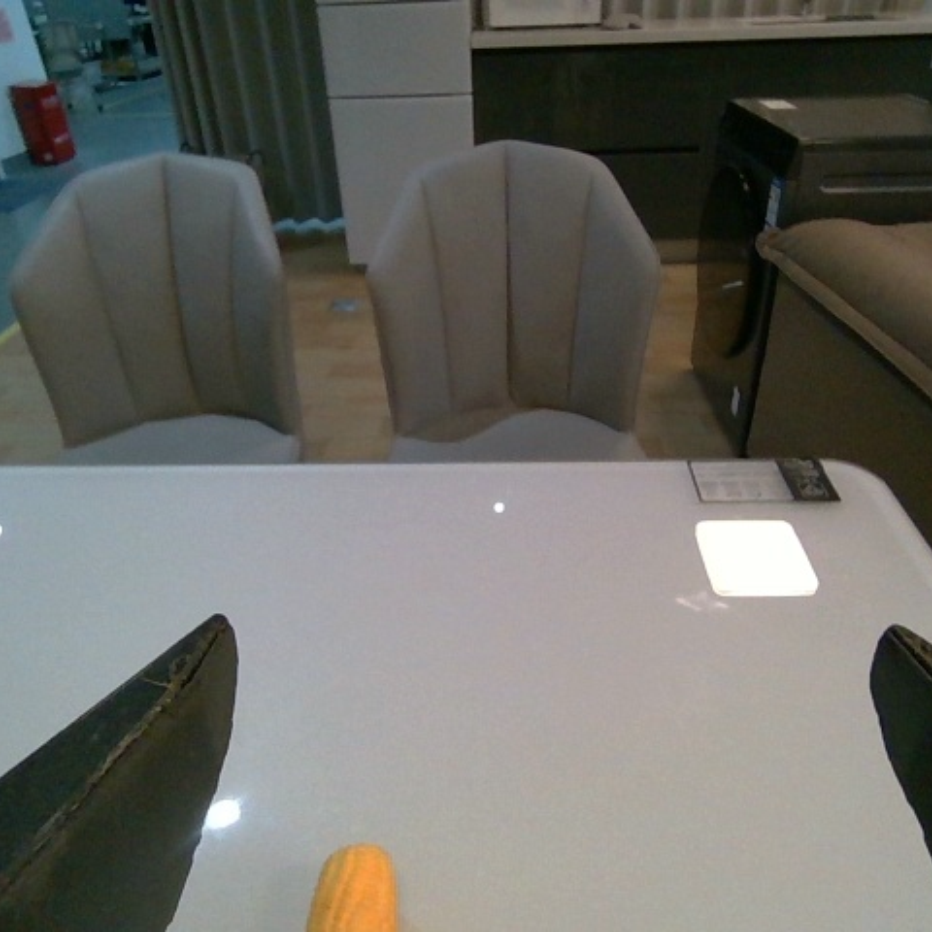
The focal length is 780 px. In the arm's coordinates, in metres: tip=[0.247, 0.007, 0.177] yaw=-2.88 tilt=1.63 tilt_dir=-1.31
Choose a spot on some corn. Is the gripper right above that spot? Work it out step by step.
Corn: pixel (358, 898)
Going straight down, the gripper lands: below the picture
Offset right in the picture ≈ -0.081 m
Offset up in the picture ≈ 0.165 m
Picture right, in the arm's axes = (cos(yaw), sin(yaw)) = (cos(-2.88), sin(-2.88)) = (-0.966, -0.259)
Picture up, in the arm's axes = (-sin(yaw), cos(yaw)) = (0.259, -0.966)
Move = offset right × picture right + offset up × picture up = -0.081 × (-0.966, -0.259) + 0.165 × (0.259, -0.966) = (0.121, -0.138) m
New position = tip + move = (0.247, 0.007) + (0.121, -0.138) = (0.368, -0.131) m
Length of the move = √(0.121² + (-0.138)²) = 0.184 m
Lined up (within 0.02 m)? 0.184 ≥ 0.02, so no
